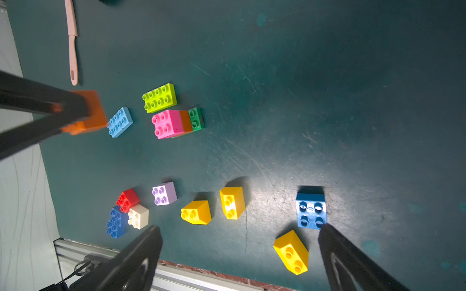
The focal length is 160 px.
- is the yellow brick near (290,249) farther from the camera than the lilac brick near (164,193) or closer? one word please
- closer
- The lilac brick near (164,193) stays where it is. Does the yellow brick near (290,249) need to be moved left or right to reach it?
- left
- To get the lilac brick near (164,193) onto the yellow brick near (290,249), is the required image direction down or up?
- down
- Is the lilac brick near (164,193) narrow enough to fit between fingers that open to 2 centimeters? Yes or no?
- no
